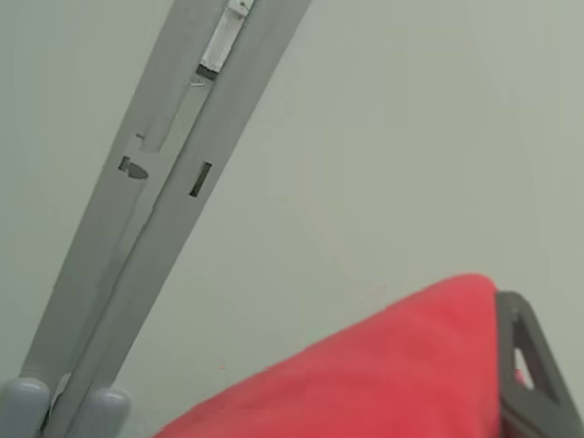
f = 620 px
Prompt: Along the viewing direction, how far away is the surface at (156, 107), in centimeters? Roughly is fine. Number only.
Response: 54

Prompt: Determine the distance from the surface at (518, 59) to the surface at (283, 122). In centimeters, please. Roughly is fine. Number only.
Response: 22

Prompt: How far does the camera sit from the surface at (518, 59), in centimeters? Roughly is fine. Number only.
Response: 55

